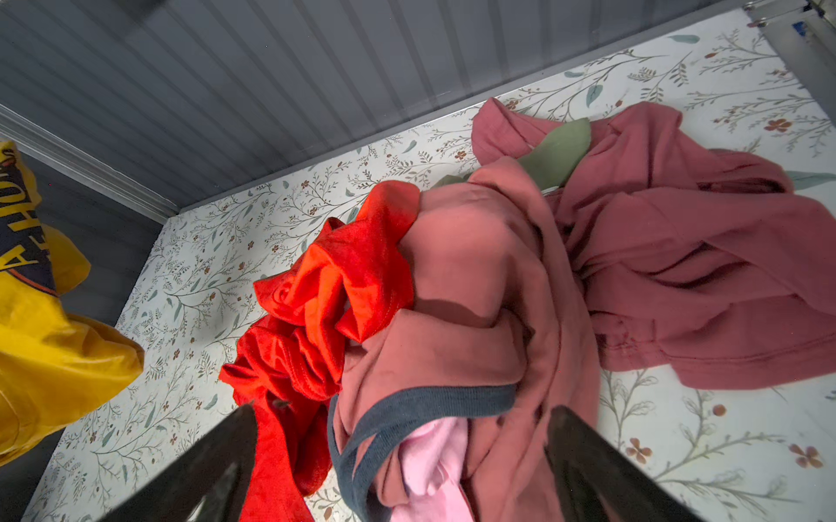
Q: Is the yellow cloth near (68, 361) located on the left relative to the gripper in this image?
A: Yes.
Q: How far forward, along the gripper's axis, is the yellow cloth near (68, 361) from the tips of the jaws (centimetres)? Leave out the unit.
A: 13.8
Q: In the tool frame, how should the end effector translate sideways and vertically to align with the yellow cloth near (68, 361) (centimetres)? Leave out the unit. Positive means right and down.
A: [-30.3, 11.4]
